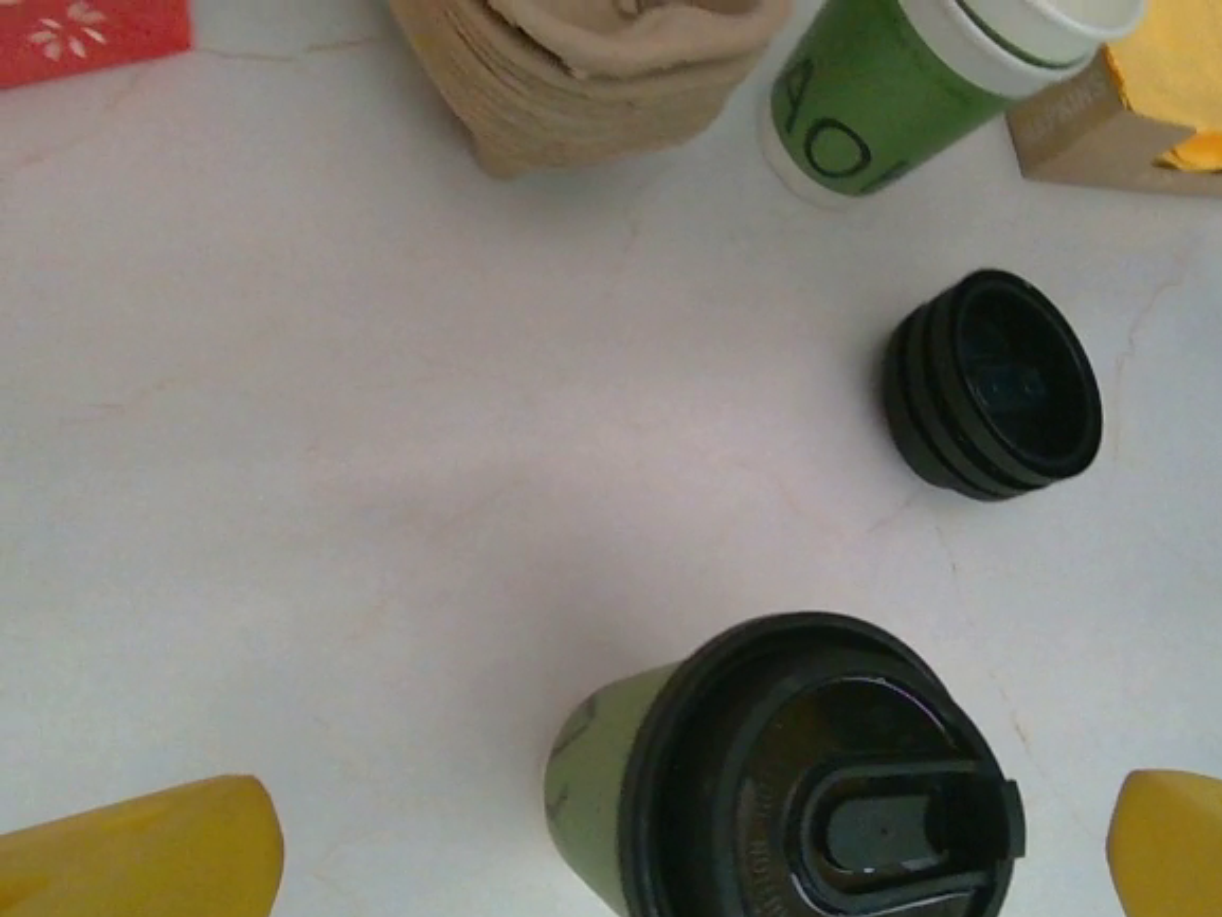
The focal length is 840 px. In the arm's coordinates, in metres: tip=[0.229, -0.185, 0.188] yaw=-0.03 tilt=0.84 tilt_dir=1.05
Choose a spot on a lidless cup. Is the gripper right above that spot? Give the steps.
Lidless cup: at (879, 96)
Going straight down, the gripper lands at: (418, 768)
Offset right in the picture ≈ 0.128 m
Offset up in the picture ≈ 0.225 m
Picture right, in the arm's axes = (cos(yaw), sin(yaw)) = (cos(-0.03), sin(-0.03)) = (1.000, -0.030)
Picture up, in the arm's axes = (-sin(yaw), cos(yaw)) = (0.030, 1.000)
Move = offset right × picture right + offset up × picture up = 0.128 × (1.000, -0.030) + 0.225 × (0.030, 1.000) = (0.135, 0.221) m
Goal = tip + move = (0.229, -0.185) + (0.135, 0.221) = (0.364, 0.036) m
Length of the move = √(0.135² + 0.221²) = 0.259 m
Lined up (within 0.02 m)? 0.259 ≥ 0.02, so no
